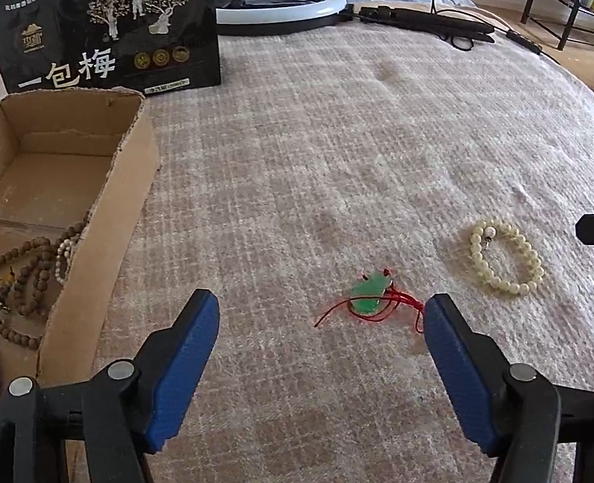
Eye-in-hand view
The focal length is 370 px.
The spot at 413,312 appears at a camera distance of 208 mm.
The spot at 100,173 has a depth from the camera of 257 mm.
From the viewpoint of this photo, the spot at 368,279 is 219 mm away.
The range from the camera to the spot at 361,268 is 225 mm.
